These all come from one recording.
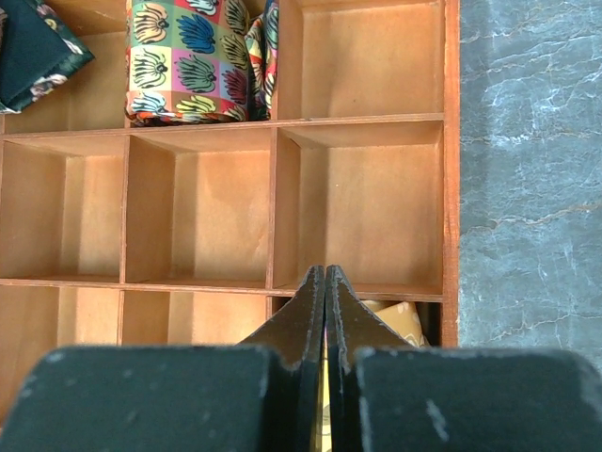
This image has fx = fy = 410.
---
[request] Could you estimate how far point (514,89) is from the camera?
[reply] 0.220 m
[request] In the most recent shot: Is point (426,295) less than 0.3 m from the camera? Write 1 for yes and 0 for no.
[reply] 1
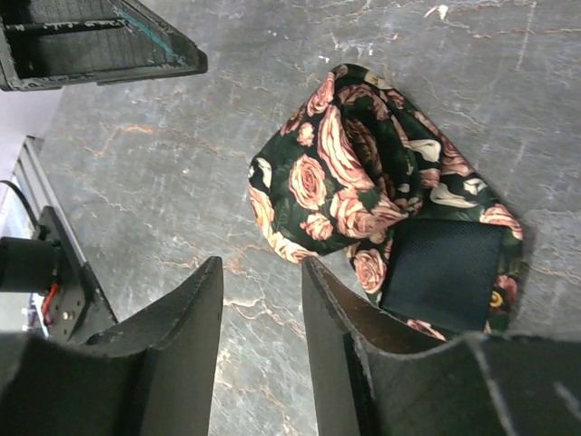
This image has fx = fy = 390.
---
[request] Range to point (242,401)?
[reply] 0.253 m
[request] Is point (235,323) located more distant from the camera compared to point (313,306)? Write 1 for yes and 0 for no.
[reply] 1
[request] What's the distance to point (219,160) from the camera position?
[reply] 0.308 m
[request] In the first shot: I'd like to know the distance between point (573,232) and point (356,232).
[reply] 0.118 m
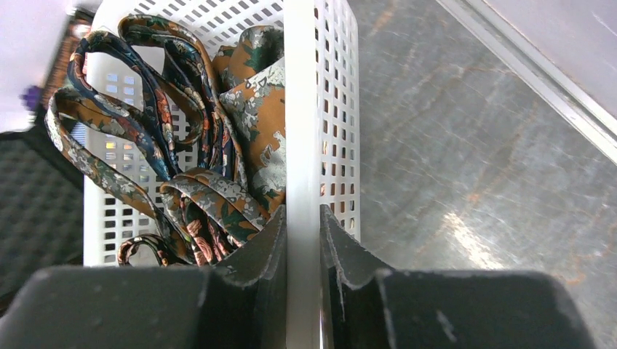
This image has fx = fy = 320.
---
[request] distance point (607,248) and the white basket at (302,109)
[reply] 0.293 m
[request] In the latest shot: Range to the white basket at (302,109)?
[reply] 0.128 m
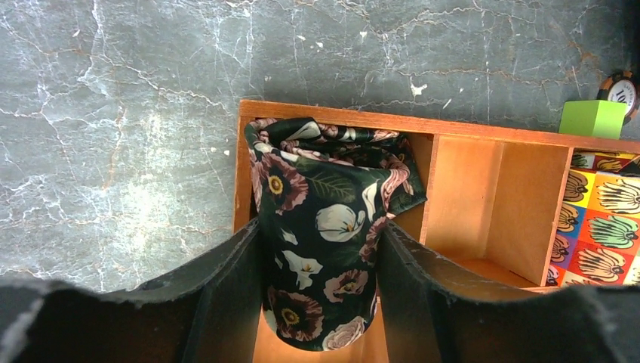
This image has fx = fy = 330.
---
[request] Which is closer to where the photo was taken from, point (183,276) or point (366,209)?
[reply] point (183,276)
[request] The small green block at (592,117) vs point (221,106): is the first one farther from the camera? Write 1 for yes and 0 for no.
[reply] 1
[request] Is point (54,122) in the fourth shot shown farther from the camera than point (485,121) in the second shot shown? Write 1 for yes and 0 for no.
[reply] 0
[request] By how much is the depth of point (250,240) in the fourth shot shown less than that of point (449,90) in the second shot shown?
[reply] 0.090 m
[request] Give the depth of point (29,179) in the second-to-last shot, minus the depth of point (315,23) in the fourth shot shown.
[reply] 0.258 m
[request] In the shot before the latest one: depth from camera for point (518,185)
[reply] 0.282 m
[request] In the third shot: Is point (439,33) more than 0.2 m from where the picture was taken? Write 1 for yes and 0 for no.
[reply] 1
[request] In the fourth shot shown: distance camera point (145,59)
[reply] 0.158 m
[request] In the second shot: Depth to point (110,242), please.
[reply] 0.398 m
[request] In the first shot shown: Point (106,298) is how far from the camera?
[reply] 0.280 m
